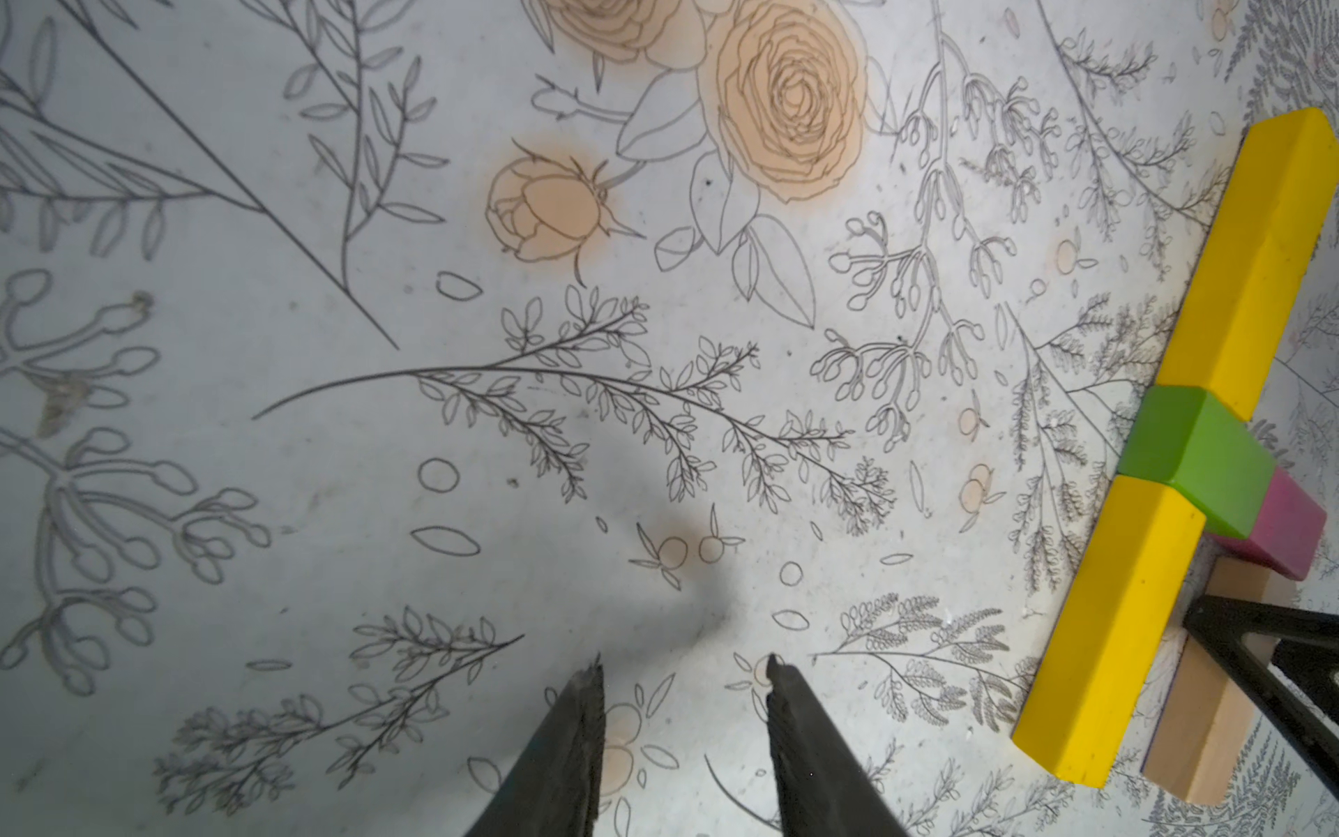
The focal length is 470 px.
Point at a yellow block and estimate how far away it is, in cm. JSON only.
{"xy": [1146, 536], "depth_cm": 14.4}
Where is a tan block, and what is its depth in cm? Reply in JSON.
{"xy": [1206, 722], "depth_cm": 17.9}
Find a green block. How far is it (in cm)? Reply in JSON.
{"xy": [1192, 448], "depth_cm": 14.4}
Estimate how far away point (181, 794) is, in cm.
7.4
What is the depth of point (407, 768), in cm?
8.6
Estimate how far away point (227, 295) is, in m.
0.069
